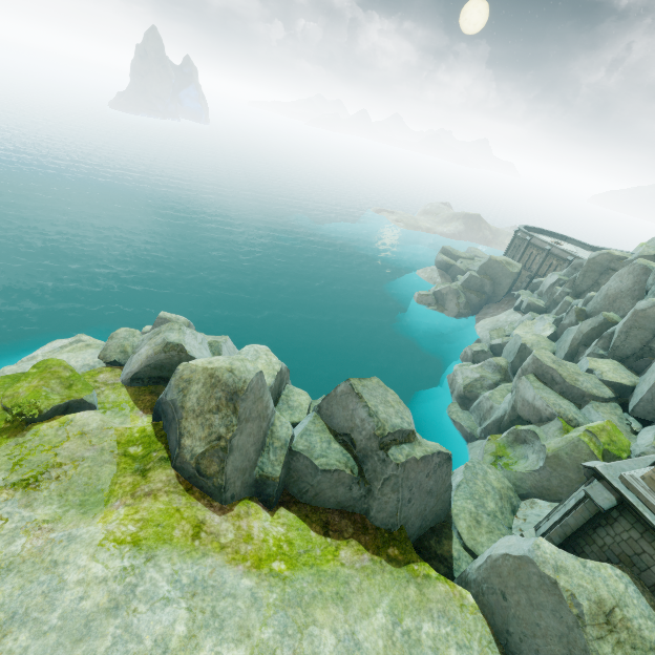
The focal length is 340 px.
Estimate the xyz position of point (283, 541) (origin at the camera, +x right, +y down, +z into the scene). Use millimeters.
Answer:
(-1680, 8218, 12812)

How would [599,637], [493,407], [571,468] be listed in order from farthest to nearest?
1. [493,407]
2. [571,468]
3. [599,637]

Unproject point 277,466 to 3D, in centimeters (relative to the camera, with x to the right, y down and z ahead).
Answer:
(-217, 605, 1450)

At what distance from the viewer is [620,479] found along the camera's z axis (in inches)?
516

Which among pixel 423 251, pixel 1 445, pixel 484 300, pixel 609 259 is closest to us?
pixel 1 445

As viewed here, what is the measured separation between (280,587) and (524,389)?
64.2 feet

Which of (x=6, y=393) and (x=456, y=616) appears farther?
(x=6, y=393)

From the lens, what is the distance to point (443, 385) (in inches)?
1365

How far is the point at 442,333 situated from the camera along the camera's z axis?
161 ft

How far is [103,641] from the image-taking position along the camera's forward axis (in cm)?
814

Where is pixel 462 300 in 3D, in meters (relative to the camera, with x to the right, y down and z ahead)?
(18.76, -3.69, 46.95)

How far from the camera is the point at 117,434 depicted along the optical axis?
13633 millimetres

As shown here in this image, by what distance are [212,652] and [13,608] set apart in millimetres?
5131

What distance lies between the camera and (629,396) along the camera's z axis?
71.1 feet

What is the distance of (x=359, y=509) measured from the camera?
594 inches

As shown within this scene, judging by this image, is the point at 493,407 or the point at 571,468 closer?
the point at 571,468

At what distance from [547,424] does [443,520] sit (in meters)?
8.91

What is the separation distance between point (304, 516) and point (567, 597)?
957 centimetres

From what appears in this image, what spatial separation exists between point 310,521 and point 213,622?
5.61m

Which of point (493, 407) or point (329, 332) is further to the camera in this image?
point (329, 332)

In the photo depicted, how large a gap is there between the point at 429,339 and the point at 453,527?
32.1m

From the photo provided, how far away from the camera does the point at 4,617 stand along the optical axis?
818 cm

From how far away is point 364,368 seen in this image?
2103 inches
